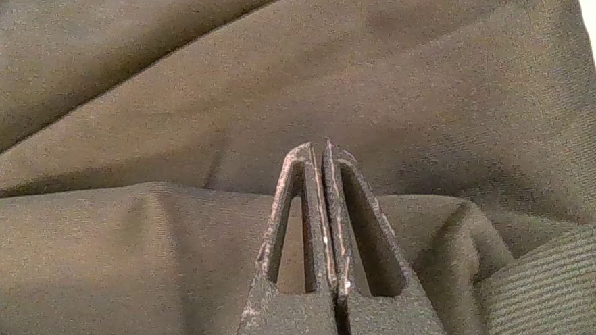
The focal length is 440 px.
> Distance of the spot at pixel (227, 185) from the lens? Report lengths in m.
0.193 meters
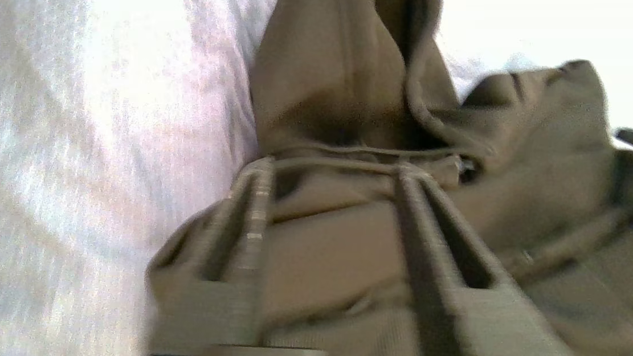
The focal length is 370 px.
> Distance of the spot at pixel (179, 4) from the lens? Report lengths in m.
0.258 meters
